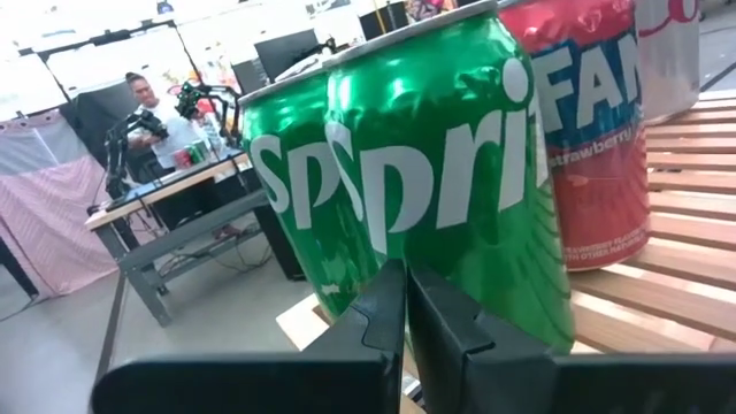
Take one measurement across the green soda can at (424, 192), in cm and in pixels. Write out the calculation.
Actual size ≈ 5.9 cm
Edges: (354, 205), (547, 172)
Apparent size = √((547 - 354)² + (205 - 172)²) = 196 px
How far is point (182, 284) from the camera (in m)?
2.930
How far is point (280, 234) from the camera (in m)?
2.282
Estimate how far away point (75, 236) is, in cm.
357.1
